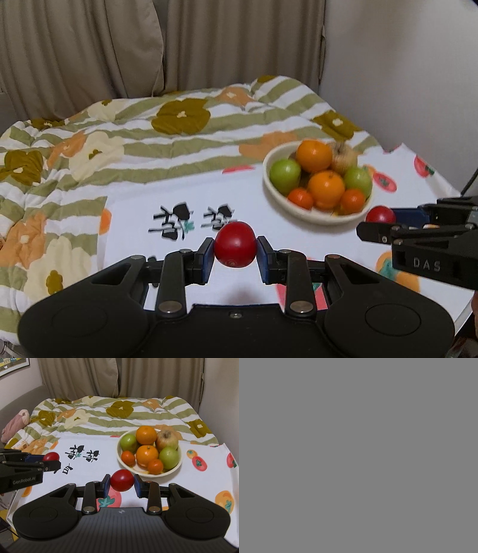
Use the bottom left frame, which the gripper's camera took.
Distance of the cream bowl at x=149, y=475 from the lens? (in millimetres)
242 mm
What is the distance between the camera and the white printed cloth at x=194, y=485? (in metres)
0.242 m
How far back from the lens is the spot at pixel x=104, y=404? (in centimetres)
107.3 cm
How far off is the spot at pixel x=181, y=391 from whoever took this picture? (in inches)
42.3 in
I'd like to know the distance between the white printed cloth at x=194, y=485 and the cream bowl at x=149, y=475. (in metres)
0.139 m
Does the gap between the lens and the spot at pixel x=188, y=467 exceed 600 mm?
No
